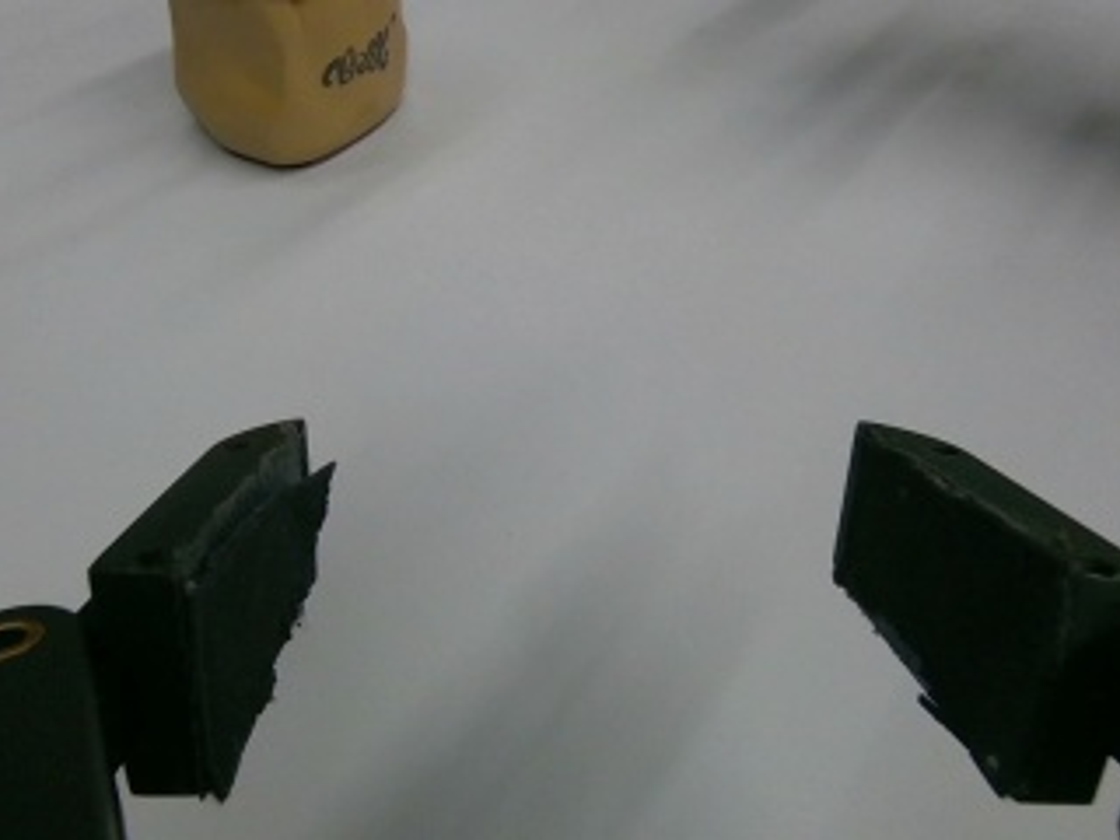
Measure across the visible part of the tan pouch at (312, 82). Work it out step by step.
True size ≈ 8.0 cm
Edge pixels: (176, 82), (404, 82)
Apparent size = 404 − 176 = 228 px
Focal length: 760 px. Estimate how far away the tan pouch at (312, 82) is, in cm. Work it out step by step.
Depth = focal length × true size ÷ apparent size = 760 × 8.0 ÷ 228 = 26.7 cm
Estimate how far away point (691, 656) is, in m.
0.18
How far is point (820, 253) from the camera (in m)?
0.27
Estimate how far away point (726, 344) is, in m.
0.24
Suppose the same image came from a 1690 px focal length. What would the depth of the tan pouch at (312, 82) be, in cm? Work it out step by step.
Depth = focal length × true size ÷ apparent size = 1690 × 8.0 ÷ 228 = 59.3 cm
